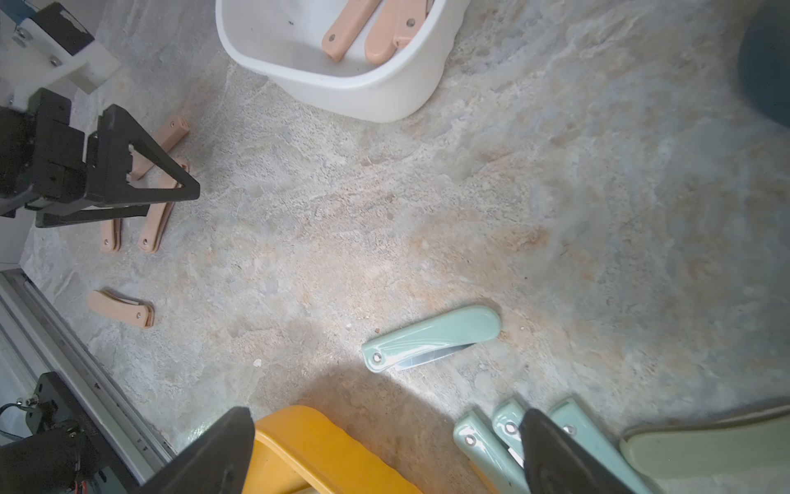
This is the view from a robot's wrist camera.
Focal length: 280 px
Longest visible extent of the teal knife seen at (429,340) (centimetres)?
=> ~10.0 centimetres
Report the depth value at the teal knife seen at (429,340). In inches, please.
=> ~7.6 inches
